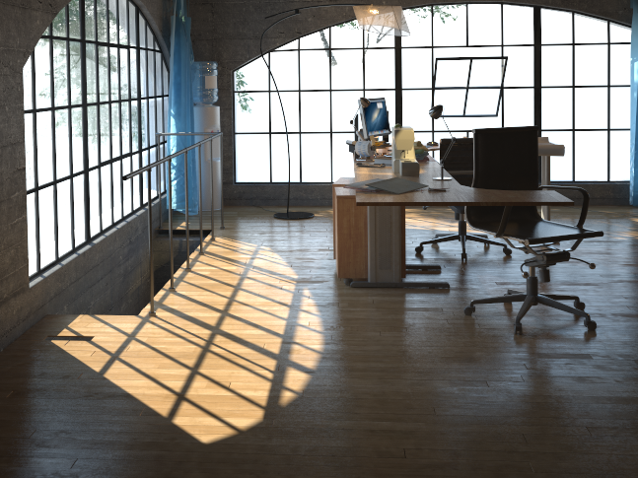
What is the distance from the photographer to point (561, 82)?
62.3 feet

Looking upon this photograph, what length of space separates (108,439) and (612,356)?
2.33 metres

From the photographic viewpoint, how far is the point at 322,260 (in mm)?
6283

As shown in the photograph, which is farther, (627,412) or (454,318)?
(454,318)

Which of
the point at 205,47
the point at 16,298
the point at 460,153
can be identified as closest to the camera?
the point at 16,298

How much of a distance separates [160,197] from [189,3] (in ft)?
7.38

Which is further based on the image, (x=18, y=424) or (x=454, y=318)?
(x=454, y=318)

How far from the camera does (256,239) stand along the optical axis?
7099 mm

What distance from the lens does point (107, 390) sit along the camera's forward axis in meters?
3.75

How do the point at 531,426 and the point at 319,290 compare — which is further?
the point at 319,290

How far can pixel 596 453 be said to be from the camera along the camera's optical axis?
3202mm

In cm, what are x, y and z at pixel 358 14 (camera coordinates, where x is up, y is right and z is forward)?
(175, 31, 667)

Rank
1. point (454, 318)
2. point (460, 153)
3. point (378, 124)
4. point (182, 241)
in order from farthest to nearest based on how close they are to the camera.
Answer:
point (182, 241)
point (378, 124)
point (460, 153)
point (454, 318)

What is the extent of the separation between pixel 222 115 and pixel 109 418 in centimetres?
561

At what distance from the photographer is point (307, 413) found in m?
3.53

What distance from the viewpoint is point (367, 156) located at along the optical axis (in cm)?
586

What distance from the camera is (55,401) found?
362 cm

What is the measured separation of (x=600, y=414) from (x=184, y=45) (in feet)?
17.7

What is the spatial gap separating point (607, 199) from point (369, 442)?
20.3ft

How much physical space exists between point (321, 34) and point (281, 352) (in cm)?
2788

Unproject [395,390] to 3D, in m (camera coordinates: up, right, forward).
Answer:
(-0.62, 0.31, 3.78)

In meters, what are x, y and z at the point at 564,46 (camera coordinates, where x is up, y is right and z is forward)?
(4.25, 5.43, 19.27)

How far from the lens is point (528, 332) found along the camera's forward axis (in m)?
4.59
